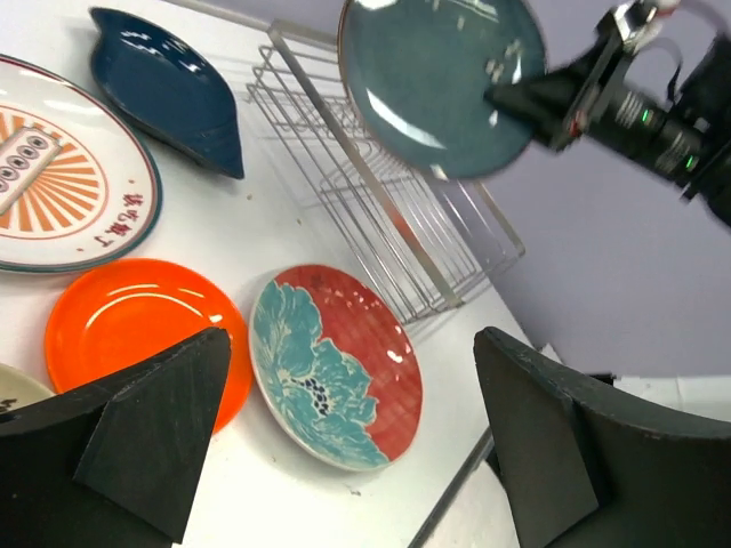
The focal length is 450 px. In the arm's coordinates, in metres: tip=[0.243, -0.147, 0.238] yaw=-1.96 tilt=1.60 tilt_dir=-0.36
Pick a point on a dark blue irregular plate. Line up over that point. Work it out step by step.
Dark blue irregular plate: pixel (163, 86)
Spot straight below the gripper: (130, 490)
Error right in the image ≈ -0.103 m, ignoring height (the point only appears right of the landing spot because of the viewpoint)
Error up in the image ≈ 0.383 m
Image right, in the arm's axes = (cos(yaw), sin(yaw)) = (cos(-1.96), sin(-1.96)) = (-0.379, -0.925)
Image up, in the arm's axes = (-sin(yaw), cos(yaw)) = (0.925, -0.379)
Move = error right × image right + error up × image up = -0.103 × (-0.379, -0.925) + 0.383 × (0.925, -0.379) = (0.393, -0.050) m
New position = tip + move = (0.243, -0.147) + (0.393, -0.050) = (0.636, -0.197) m
Distance to move = √(0.393² + (-0.050)²) = 0.396 m
Lined up before moving (within 0.02 m)? 0.396 ≥ 0.02, so no
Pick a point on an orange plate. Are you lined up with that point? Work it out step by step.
Orange plate: pixel (133, 307)
Spot straight below the gripper: (130, 490)
Error right in the image ≈ -0.041 m
Error up in the image ≈ 0.121 m
Image right, in the arm's axes = (cos(yaw), sin(yaw)) = (cos(-1.96), sin(-1.96)) = (-0.379, -0.925)
Image up, in the arm's axes = (-sin(yaw), cos(yaw)) = (0.925, -0.379)
Move = error right × image right + error up × image up = -0.041 × (-0.379, -0.925) + 0.121 × (0.925, -0.379) = (0.127, -0.008) m
New position = tip + move = (0.243, -0.147) + (0.127, -0.008) = (0.370, -0.155) m
Distance to move = √(0.127² + (-0.008)²) = 0.127 m
Lined up (within 0.02 m)? 0.127 ≥ 0.02, so no
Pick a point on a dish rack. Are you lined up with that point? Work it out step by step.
Dish rack: pixel (435, 271)
Spot straight below the gripper: (130, 490)
Error right in the image ≈ 0.202 m
Error up in the image ≈ 0.231 m
Image right, in the arm's axes = (cos(yaw), sin(yaw)) = (cos(-1.96), sin(-1.96)) = (-0.379, -0.925)
Image up, in the arm's axes = (-sin(yaw), cos(yaw)) = (0.925, -0.379)
Move = error right × image right + error up × image up = 0.202 × (-0.379, -0.925) + 0.231 × (0.925, -0.379) = (0.137, -0.274) m
New position = tip + move = (0.243, -0.147) + (0.137, -0.274) = (0.380, -0.421) m
Distance to move = √(0.137² + (-0.274)²) = 0.306 m
Lined up (within 0.02 m)? 0.306 ≥ 0.02, so no
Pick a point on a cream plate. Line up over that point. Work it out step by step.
Cream plate: pixel (80, 179)
Spot straight below the gripper: (130, 490)
Error right in the image ≈ -0.117 m
Error up in the image ≈ 0.217 m
Image right, in the arm's axes = (cos(yaw), sin(yaw)) = (cos(-1.96), sin(-1.96)) = (-0.379, -0.925)
Image up, in the arm's axes = (-sin(yaw), cos(yaw)) = (0.925, -0.379)
Move = error right × image right + error up × image up = -0.117 × (-0.379, -0.925) + 0.217 × (0.925, -0.379) = (0.245, 0.026) m
New position = tip + move = (0.243, -0.147) + (0.245, 0.026) = (0.488, -0.121) m
Distance to move = √(0.245² + 0.026²) = 0.246 m
Lined up before moving (within 0.02 m)? 0.246 ≥ 0.02, so no
